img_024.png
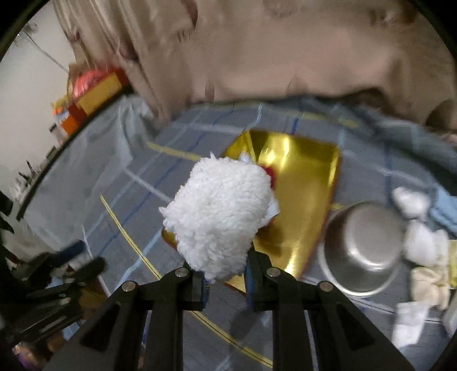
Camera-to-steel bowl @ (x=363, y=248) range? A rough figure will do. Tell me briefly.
14 cm, roughly.
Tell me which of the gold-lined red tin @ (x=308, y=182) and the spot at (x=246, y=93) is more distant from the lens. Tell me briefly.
Farther: the spot at (x=246, y=93)
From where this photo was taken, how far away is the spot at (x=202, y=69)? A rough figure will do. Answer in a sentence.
The camera is 43 cm from the spot at (x=202, y=69).
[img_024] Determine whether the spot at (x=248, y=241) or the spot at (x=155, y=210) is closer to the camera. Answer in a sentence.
Pretty sure it's the spot at (x=248, y=241).
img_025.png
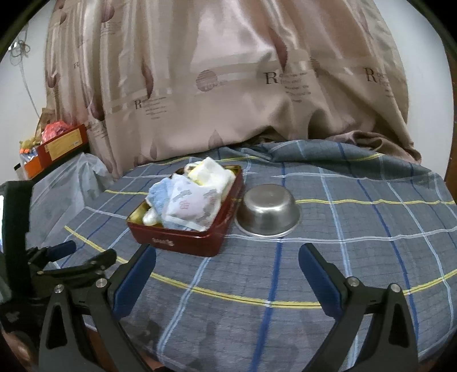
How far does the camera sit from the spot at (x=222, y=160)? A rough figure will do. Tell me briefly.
Close to 57 cm.
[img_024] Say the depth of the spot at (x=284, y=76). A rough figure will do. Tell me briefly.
About 31 cm from the camera.
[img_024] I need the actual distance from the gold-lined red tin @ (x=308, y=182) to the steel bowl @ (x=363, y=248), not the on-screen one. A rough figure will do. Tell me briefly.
Straight line: 14 cm.
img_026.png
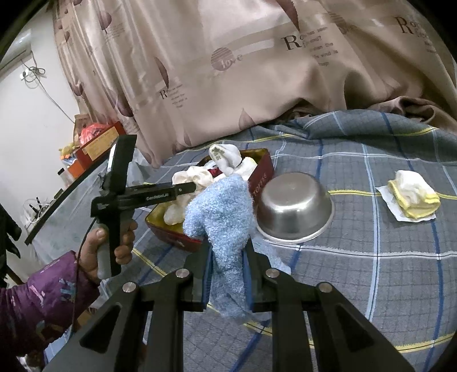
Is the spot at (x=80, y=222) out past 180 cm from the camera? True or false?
False
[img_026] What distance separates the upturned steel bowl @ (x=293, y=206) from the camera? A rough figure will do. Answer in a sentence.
It's roughly 21 cm from the lens.
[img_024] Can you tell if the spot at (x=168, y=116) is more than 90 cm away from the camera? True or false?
False
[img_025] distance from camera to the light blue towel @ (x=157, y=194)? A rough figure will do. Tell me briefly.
Close to 29 cm.
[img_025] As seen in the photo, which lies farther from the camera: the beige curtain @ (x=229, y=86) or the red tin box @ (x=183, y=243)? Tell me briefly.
The beige curtain, by depth.
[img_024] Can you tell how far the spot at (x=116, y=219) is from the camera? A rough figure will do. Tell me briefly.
Depth: 34 cm.
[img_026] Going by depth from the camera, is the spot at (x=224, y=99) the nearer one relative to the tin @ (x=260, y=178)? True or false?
False
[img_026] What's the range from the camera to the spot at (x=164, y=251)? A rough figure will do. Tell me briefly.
Estimated at 29 cm.
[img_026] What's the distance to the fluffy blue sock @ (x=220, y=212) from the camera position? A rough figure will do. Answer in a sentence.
I'd say 10 cm.
